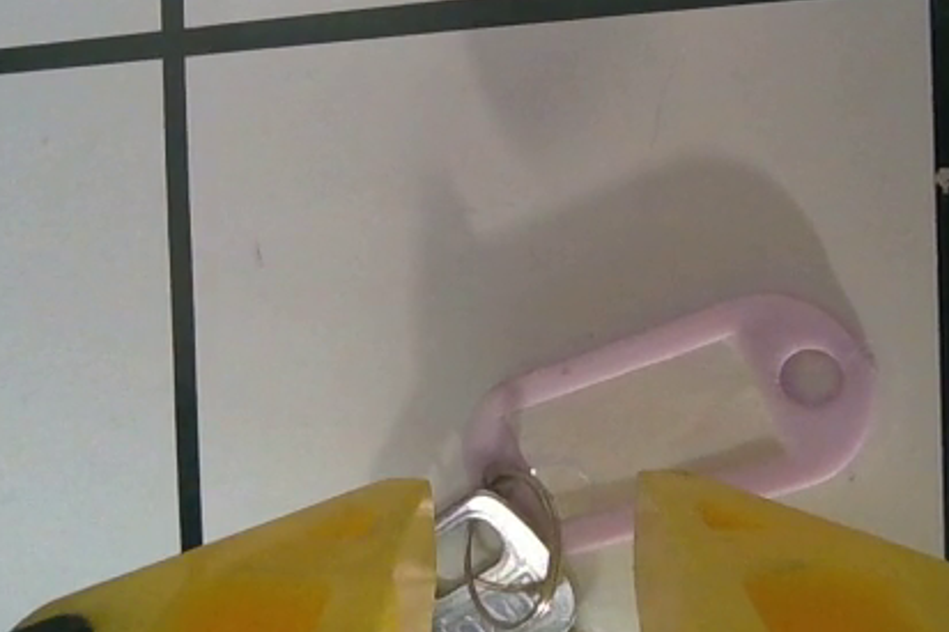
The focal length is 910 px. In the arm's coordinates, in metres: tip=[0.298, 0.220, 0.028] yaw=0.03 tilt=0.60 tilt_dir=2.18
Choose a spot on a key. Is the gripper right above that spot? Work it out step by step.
Key: pixel (497, 594)
Where the gripper would land: (581, 477)
Error right in the picture ≈ -0.010 m
Error up in the picture ≈ -0.015 m
Picture right, in the arm's axes = (cos(yaw), sin(yaw)) = (cos(0.03), sin(0.03)) = (1.000, 0.030)
Picture up, in the arm's axes = (-sin(yaw), cos(yaw)) = (-0.030, 1.000)
Move = error right · picture right + error up · picture up = -0.010 · (1.000, 0.030) + (-0.015) · (-0.030, 1.000) = (-0.010, -0.015) m
New position = tip + move = (0.298, 0.220) + (-0.010, -0.015) = (0.288, 0.205) m
Length of the move = √((-0.010)² + (-0.015)²) = 0.018 m
Lined up (within 0.02 m)? 0.018 < 0.02, so yes
